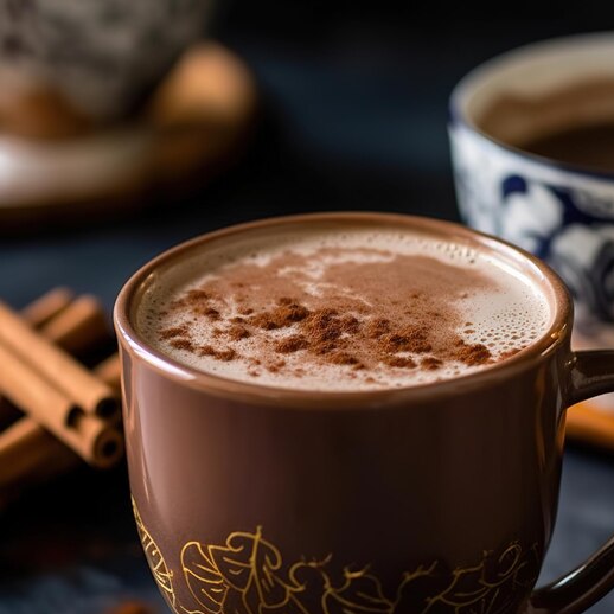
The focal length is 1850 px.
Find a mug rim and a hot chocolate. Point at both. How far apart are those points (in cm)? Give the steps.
Mug rim: pixel (345, 396), depth ≈ 33.7 cm
Hot chocolate: pixel (343, 312), depth ≈ 37.8 cm
Gap across the image ≈ 1.7 cm
Depth gap = 37.8 − 33.7 = 4.1 cm
Distance = √(gap across the image² + depth gap²) = √(1.7² + 4.1²) = 4.4 cm
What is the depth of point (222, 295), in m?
0.386
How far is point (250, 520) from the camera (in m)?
0.347
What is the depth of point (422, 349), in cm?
36.4
